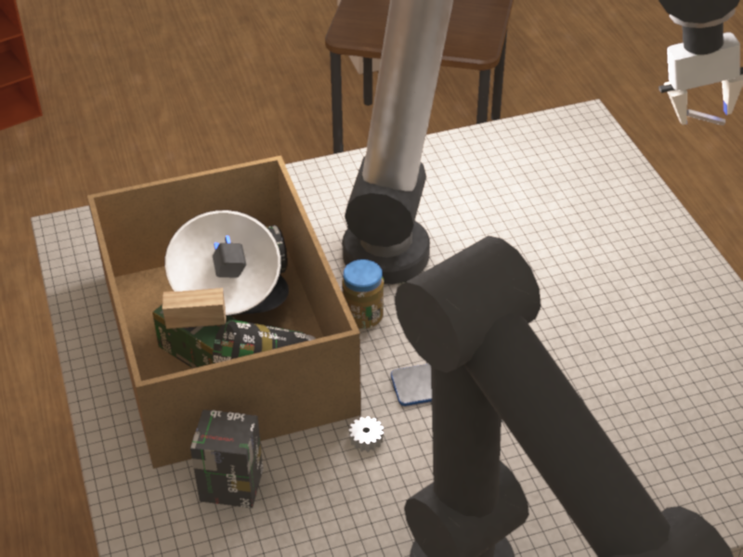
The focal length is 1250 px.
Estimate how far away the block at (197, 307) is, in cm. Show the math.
Physical size ≈ 8.6 cm
Edge pixels: (162, 310), (225, 306)
Size in the image = √((225 - 162)² + (310 - 306)²) = 63 px
Depth = focal length × physical size / size in the image = 1250 × 8.6 / 63 = 170.6 cm
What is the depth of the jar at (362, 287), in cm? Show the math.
Physical size ≈ 10.4 cm
Edge pixels: (362, 260), (362, 328)
Size in the image = 328 - 260 = 68 px
Depth = focal length × physical size / size in the image = 1250 × 10.4 / 68 = 191.2 cm
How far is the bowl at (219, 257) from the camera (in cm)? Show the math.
Physical size ≈ 16.2 cm
Edge pixels: (174, 236), (274, 283)
Size in the image = √((274 - 174)² + (283 - 236)²) = 110 px
Depth = focal length × physical size / size in the image = 1250 × 16.2 / 110 = 184.1 cm
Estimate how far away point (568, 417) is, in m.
1.222
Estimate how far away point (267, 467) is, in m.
1.710
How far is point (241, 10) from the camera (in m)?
4.069
